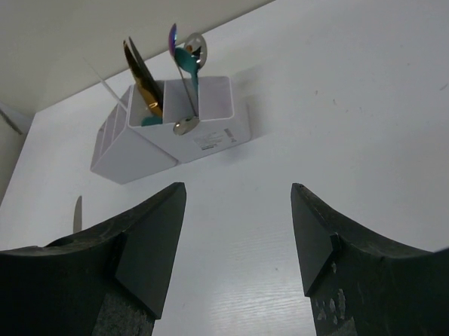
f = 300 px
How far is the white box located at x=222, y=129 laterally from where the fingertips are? left: 36 millimetres
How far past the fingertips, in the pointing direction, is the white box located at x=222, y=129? 244 millimetres
